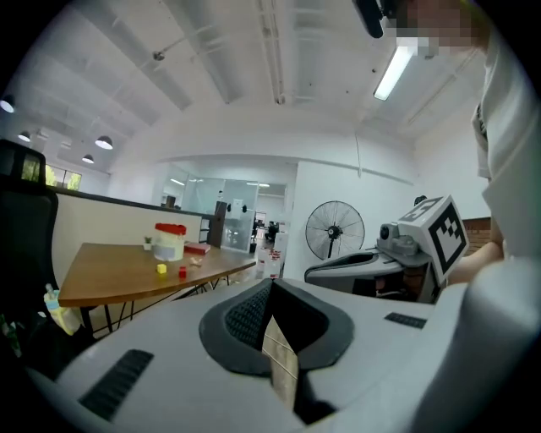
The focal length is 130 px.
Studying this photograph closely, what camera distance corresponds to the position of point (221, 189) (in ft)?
14.040

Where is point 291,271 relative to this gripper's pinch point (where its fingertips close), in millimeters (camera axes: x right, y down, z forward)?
(301, 790, 1743)

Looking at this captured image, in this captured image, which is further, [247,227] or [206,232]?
[247,227]

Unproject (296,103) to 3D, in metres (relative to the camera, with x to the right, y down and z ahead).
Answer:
(0.496, -2.214, 2.004)

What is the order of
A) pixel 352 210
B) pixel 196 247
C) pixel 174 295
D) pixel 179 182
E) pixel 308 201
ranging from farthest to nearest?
pixel 179 182 > pixel 308 201 > pixel 352 210 > pixel 174 295 > pixel 196 247

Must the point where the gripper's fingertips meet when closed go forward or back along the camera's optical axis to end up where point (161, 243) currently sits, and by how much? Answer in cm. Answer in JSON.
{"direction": "forward", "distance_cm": 44.7}

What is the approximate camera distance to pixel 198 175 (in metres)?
4.375

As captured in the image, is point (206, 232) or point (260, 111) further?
point (260, 111)

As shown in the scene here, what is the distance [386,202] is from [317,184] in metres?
1.272

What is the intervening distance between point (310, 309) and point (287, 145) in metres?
2.319

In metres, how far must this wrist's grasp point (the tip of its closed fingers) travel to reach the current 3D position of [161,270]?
0.618

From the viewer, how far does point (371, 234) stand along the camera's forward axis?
5.614 feet

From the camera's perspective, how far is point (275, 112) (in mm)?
2077

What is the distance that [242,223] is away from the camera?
4.104 metres

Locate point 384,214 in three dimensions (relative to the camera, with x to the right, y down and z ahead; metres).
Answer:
(1.877, -0.029, 1.712)

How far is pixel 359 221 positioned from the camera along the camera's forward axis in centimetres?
150.1

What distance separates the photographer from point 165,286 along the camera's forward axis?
0.356m

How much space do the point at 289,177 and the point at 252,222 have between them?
1.874 meters

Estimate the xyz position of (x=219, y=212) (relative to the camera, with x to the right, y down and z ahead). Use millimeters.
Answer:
(-886, -59, 2101)

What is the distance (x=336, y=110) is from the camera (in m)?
1.909

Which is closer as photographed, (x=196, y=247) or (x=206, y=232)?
(x=196, y=247)

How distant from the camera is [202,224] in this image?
175.9 centimetres

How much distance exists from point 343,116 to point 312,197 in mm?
1818

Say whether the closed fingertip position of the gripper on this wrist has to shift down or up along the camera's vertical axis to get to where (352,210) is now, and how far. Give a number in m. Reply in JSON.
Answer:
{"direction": "up", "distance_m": 0.130}

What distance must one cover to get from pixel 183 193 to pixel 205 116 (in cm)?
273.0

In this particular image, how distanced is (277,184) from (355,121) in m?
2.716

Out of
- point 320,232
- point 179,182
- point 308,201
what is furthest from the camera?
point 179,182
